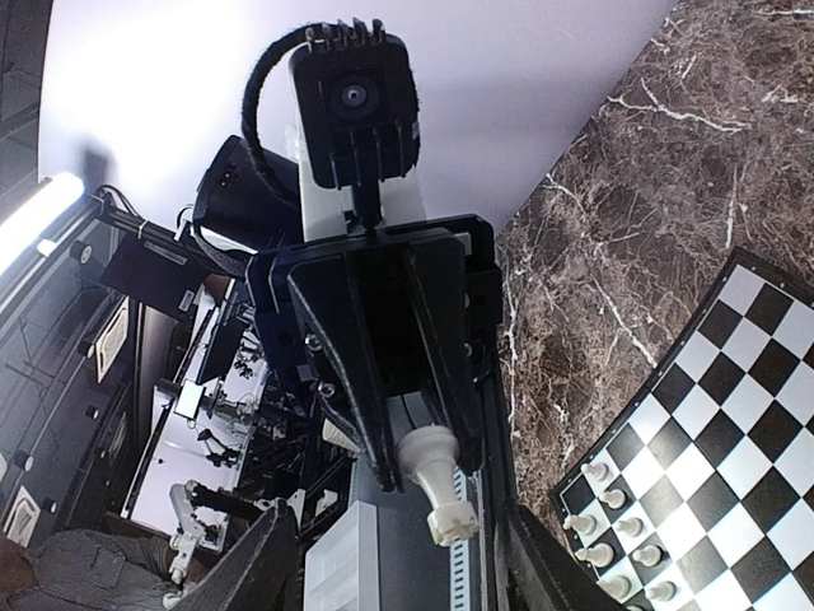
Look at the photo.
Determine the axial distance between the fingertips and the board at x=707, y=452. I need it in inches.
4.5 inches
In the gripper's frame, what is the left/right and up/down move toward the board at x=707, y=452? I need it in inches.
right by 8.7 inches, then down by 4.4 inches
